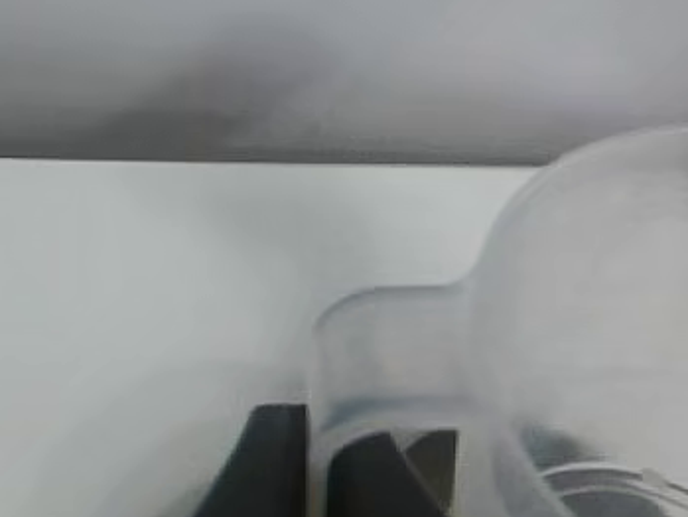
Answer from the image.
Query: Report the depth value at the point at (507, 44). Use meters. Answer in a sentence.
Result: Seen from the camera, the point at (507, 44) lies at a depth of 0.639 m.
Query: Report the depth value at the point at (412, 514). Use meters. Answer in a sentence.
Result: Seen from the camera, the point at (412, 514) lies at a depth of 0.093 m.
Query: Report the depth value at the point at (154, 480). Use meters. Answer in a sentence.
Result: Seen from the camera, the point at (154, 480) lies at a depth of 0.465 m.
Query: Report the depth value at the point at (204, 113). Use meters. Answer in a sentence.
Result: Seen from the camera, the point at (204, 113) lies at a depth of 0.603 m.
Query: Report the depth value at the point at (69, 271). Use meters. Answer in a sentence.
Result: Seen from the camera, the point at (69, 271) lies at a depth of 0.511 m.
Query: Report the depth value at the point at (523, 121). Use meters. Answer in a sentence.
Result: Seen from the camera, the point at (523, 121) lies at a depth of 0.734 m.
